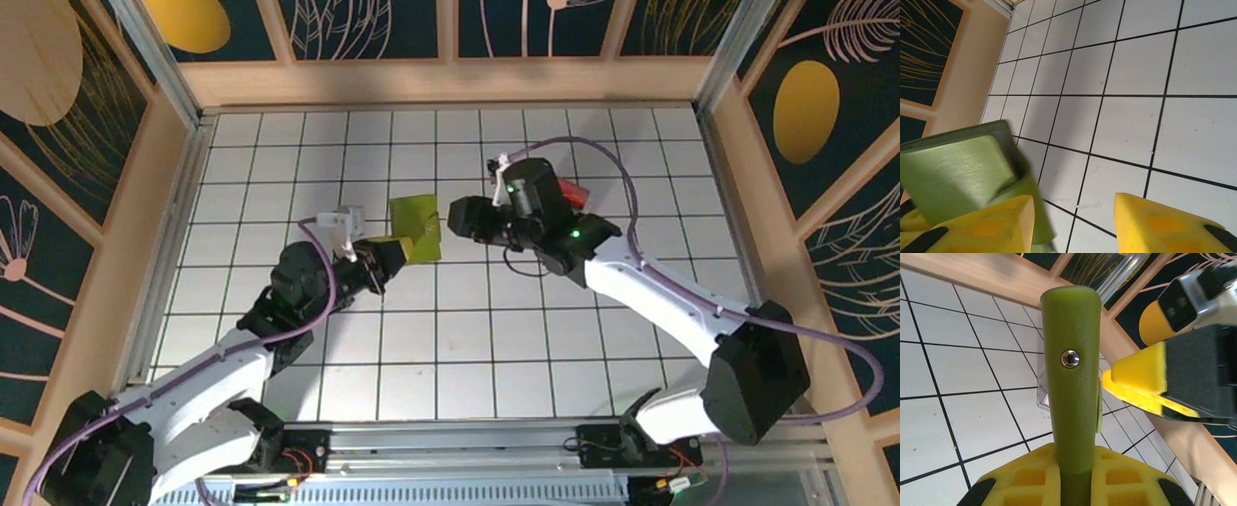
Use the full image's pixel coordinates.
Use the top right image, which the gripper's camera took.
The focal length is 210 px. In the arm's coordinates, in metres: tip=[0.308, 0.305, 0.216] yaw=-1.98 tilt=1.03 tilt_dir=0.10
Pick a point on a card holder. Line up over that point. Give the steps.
Card holder: pixel (950, 171)
Spot straight below the gripper: (1184, 208)
Error right in the image ~ -0.055 m
Error up in the image ~ 0.018 m
Image right, in the arm's axes = (cos(yaw), sin(yaw)) = (cos(-1.98), sin(-1.98)) = (-0.398, -0.917)
Image up, in the arm's axes = (-sin(yaw), cos(yaw)) = (0.917, -0.398)
Move = error right * image right + error up * image up = -0.055 * (-0.398, -0.917) + 0.018 * (0.917, -0.398) = (0.038, 0.043) m
New position = tip + move = (0.308, 0.305) + (0.038, 0.043) = (0.346, 0.348) m
Length of the move = sqrt(0.038**2 + 0.043**2) = 0.057 m
Lined up already (within 0.02 m)? 0.057 >= 0.02, so no
